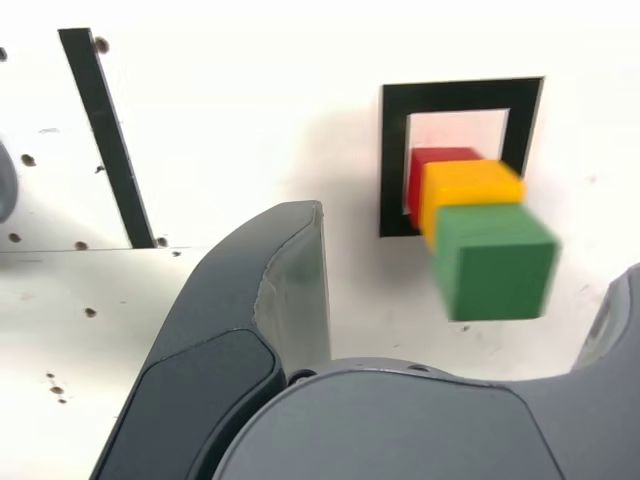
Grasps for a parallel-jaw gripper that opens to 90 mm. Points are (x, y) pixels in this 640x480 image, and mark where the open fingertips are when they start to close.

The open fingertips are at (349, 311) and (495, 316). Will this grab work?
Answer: No

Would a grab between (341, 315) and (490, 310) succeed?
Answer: No

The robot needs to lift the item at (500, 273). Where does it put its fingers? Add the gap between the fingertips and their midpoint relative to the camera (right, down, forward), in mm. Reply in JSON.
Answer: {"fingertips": [[389, 255], [574, 236]], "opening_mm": 88, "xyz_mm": [79, 3, 188]}

